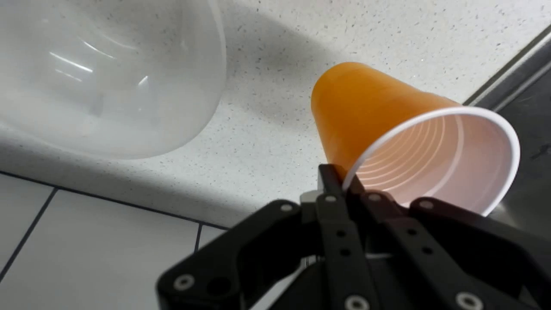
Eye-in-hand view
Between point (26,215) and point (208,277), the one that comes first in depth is point (208,277).
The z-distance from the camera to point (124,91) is 11.8in.
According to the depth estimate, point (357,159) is 5.7in from the camera.
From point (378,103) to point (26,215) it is 17.4in.
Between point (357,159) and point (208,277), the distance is 3.4in.
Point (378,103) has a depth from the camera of 6.3in.
